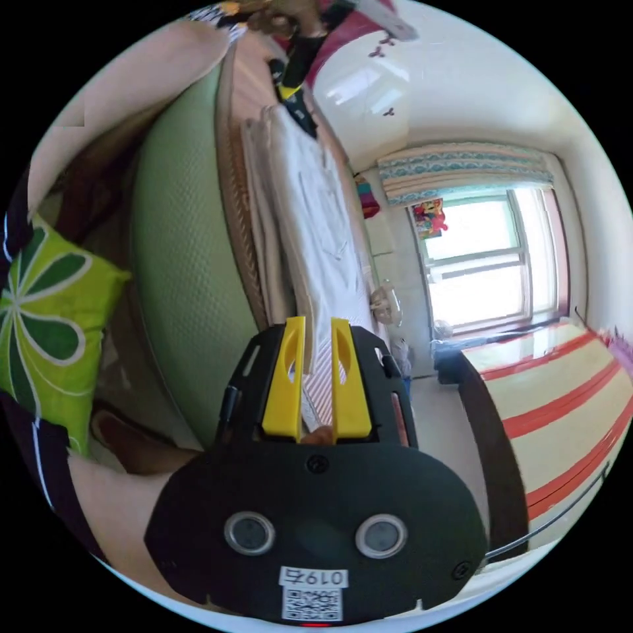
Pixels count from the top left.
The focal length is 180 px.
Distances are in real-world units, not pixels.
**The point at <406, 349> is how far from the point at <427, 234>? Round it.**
79 in.

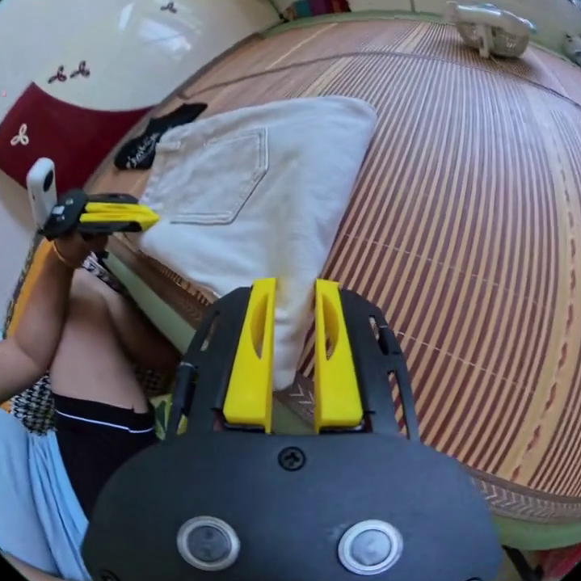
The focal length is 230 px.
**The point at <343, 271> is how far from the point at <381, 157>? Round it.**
4 in.

